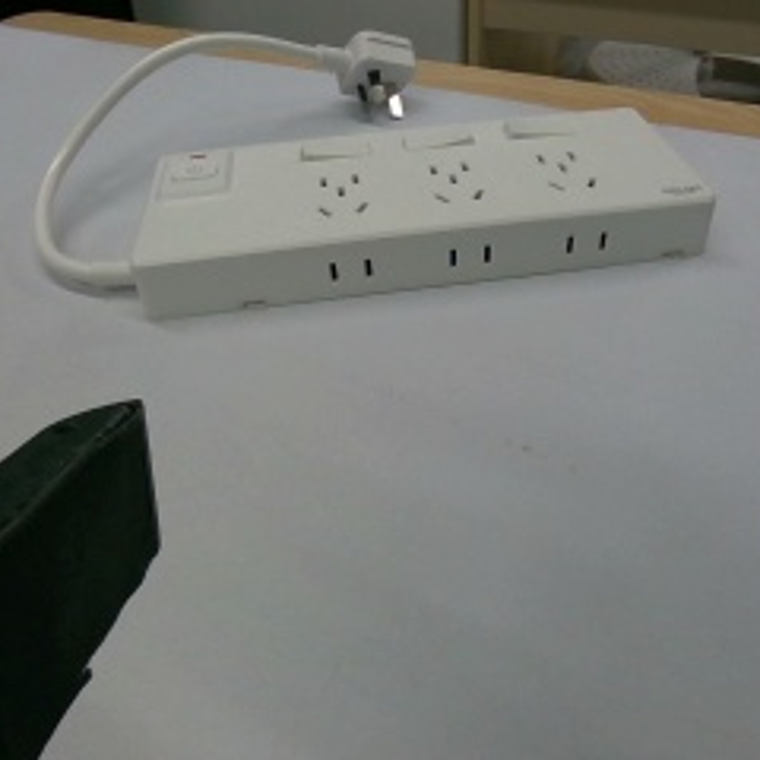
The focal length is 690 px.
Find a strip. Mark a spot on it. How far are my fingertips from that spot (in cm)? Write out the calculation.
Where the fingertips would meet: pixel (461, 432), depth: about 11.2 cm
Strip: pixel (419, 216), depth: about 25.0 cm
Forward = object depth - fingertip depth = 25.0 - 11.2 = 13.8 cm
Right of the fingertips: about -0.4 cm
Down from the fingertips: about -6.8 cm
Total distance = sqrt(forward^2 + right^2 + down^2) = sqrt(13.8^2 + (-0.4)^2 + (-6.8)^2) = 15.4 cm
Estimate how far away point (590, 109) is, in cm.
42.4
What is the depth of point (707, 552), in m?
0.172
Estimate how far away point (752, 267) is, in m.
0.258
